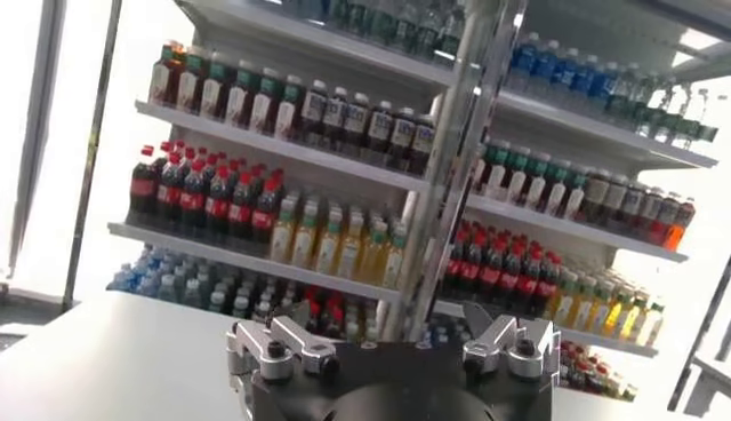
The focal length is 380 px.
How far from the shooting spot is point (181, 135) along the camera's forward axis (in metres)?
1.408

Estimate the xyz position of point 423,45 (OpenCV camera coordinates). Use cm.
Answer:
(17.9, -53.5, 117.4)

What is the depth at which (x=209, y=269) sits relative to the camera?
1.290 meters

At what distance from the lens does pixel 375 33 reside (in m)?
1.155

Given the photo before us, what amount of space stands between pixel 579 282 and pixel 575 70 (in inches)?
28.22

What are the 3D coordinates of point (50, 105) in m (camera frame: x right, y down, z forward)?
(-1.358, -0.477, 1.608)

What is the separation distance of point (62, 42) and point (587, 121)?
6.850 feet

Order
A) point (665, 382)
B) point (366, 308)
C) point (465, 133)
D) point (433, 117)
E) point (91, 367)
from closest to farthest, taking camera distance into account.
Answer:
point (91, 367) < point (465, 133) < point (433, 117) < point (366, 308) < point (665, 382)

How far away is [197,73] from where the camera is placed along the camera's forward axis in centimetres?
109.5

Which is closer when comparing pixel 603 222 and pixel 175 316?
pixel 175 316

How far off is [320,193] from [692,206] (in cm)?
132.1

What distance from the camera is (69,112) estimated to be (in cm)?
162.8

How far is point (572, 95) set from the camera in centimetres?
126.1

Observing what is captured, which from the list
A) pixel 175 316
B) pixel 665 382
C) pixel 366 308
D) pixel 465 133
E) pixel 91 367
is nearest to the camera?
pixel 91 367

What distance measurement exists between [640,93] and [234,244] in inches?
56.69

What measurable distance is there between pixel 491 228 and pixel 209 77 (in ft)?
3.671

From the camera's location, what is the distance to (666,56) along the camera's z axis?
62.28 inches

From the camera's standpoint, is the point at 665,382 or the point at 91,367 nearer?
the point at 91,367

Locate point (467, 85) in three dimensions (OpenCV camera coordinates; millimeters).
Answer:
(299, -384, 1102)

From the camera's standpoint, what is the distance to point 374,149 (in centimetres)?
119.0

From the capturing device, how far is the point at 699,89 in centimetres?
133.5

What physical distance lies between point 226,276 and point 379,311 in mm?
571

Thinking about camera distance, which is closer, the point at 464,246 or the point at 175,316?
the point at 175,316
